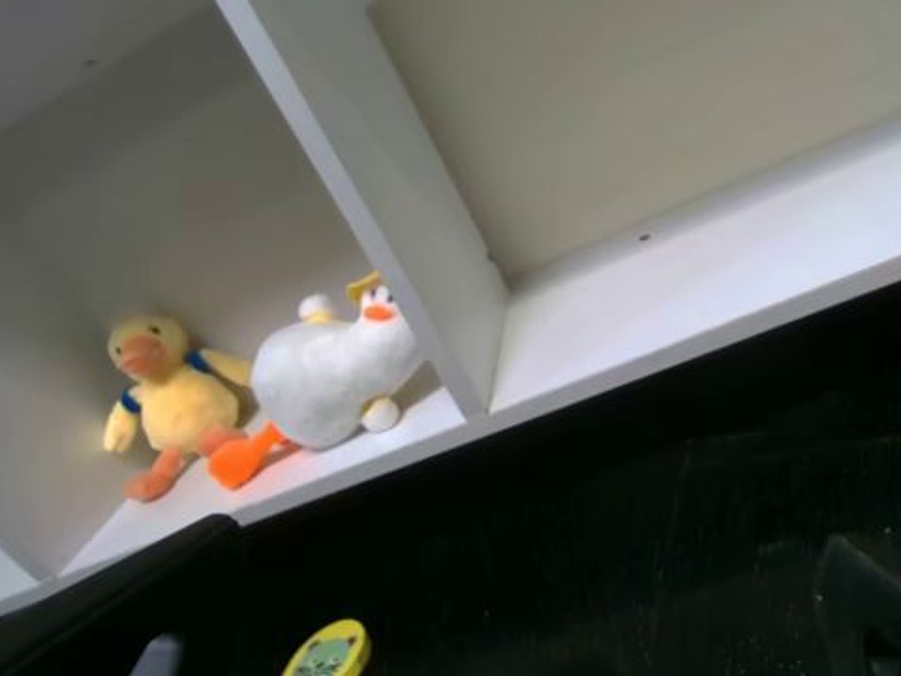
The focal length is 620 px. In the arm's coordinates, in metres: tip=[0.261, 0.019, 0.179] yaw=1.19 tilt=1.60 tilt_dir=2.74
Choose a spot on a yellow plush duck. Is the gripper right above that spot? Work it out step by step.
Yellow plush duck: at (181, 402)
Going straight down, the gripper lands: below the image
Error right in the image ≈ -0.310 m
Error up in the image ≈ 0.297 m
Image right, in the arm's axes = (cos(yaw), sin(yaw)) = (cos(1.19), sin(1.19)) = (0.372, 0.928)
Image up, in the arm's axes = (-sin(yaw), cos(yaw)) = (-0.928, 0.372)
Move = error right × image right + error up × image up = -0.310 × (0.372, 0.928) + 0.297 × (-0.928, 0.372) = (-0.391, -0.177) m
Goal = tip + move = (0.261, 0.019) + (-0.391, -0.177) = (-0.130, -0.158) m
Length of the move = √((-0.391)² + (-0.177)²) = 0.429 m
Lined up (within 0.02 m)? 0.429 ≥ 0.02, so no
